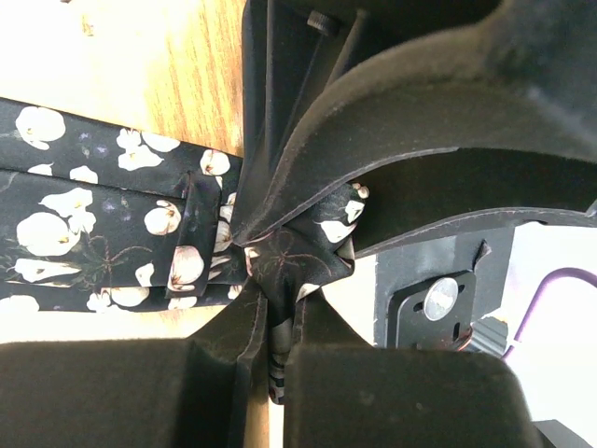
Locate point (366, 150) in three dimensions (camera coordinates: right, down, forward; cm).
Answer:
(1.0, -1.2, 5.6)

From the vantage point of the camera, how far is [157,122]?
4.98 inches

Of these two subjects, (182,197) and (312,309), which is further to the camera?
(182,197)

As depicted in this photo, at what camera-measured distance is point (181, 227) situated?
0.430 feet

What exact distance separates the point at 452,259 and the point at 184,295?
0.171m

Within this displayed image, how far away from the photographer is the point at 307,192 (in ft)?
0.259

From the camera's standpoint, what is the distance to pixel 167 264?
0.436 ft

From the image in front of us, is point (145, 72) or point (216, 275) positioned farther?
point (216, 275)

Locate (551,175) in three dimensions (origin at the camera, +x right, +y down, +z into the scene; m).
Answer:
(0.059, -0.013, 0.085)

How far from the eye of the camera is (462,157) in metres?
0.101

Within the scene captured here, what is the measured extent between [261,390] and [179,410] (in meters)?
0.039

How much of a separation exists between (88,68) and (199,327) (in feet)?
0.350

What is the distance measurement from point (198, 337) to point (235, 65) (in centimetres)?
10.0

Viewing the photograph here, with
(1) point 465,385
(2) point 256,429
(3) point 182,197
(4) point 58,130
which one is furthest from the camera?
(3) point 182,197

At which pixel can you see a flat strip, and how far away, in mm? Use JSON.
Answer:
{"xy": [93, 233], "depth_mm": 118}

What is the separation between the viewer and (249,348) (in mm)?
70

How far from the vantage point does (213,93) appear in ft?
0.436

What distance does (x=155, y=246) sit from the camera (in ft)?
0.424
